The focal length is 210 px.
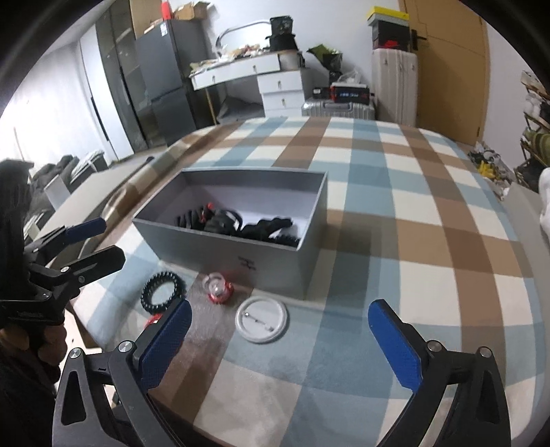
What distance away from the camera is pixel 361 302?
0.530 feet

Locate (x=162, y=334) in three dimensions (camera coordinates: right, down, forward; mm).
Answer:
(-51, 41, 74)

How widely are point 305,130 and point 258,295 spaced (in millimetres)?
431

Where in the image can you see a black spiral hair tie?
(163, 291)

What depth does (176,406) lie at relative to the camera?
112 mm

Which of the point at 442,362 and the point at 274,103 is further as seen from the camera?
the point at 274,103

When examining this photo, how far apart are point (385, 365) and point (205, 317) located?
0.503ft

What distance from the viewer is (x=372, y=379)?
0.116 m

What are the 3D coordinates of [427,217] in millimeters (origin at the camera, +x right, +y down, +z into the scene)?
(181, -26, 216)

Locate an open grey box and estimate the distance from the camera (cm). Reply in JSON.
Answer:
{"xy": [223, 256], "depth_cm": 16.1}

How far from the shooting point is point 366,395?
108 millimetres

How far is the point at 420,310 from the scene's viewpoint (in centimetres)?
14.4

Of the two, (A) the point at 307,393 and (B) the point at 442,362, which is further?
(A) the point at 307,393

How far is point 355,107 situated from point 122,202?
1.275 meters

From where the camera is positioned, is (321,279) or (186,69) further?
(186,69)

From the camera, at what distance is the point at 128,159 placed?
2.307m

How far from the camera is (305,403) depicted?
112 millimetres

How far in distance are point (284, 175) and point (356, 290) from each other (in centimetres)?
12.7

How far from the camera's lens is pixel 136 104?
166.3 centimetres
